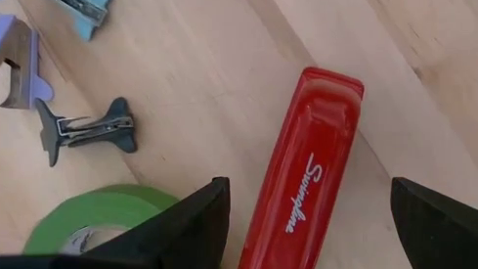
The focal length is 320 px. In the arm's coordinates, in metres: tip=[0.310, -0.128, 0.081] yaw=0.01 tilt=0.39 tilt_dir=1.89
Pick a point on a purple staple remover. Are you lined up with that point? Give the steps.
Purple staple remover: pixel (7, 46)
Where the gripper would land: (316, 184)
Gap right in the picture ≈ -0.185 m
Gap up in the picture ≈ 0.077 m
Picture right, in the arm's axes = (cos(yaw), sin(yaw)) = (cos(0.01), sin(0.01)) = (1.000, 0.010)
Picture up, in the arm's axes = (-sin(yaw), cos(yaw)) = (-0.010, 1.000)
Move = gap right × picture right + gap up × picture up = -0.185 × (1.000, 0.010) + 0.077 × (-0.010, 1.000) = (-0.186, 0.075) m
Goal = tip + move = (0.310, -0.128) + (-0.186, 0.075) = (0.124, -0.053) m
Distance to move = √((-0.186)² + 0.075²) = 0.201 m
Lined up (within 0.02 m)? 0.201 ≥ 0.02, so no
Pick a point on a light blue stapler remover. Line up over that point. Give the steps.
Light blue stapler remover: pixel (85, 3)
Where the gripper would land: (316, 184)
Gap right in the picture ≈ -0.144 m
Gap up in the picture ≈ 0.106 m
Picture right, in the arm's axes = (cos(yaw), sin(yaw)) = (cos(0.01), sin(0.01)) = (1.000, 0.010)
Picture up, in the arm's axes = (-sin(yaw), cos(yaw)) = (-0.010, 1.000)
Move = gap right × picture right + gap up × picture up = -0.144 × (1.000, 0.010) + 0.106 × (-0.010, 1.000) = (-0.145, 0.105) m
Goal = tip + move = (0.310, -0.128) + (-0.145, 0.105) = (0.165, -0.023) m
Distance to move = √((-0.145)² + 0.105²) = 0.179 m
Lined up before the move (within 0.02 m)? 0.179 ≥ 0.02, so no
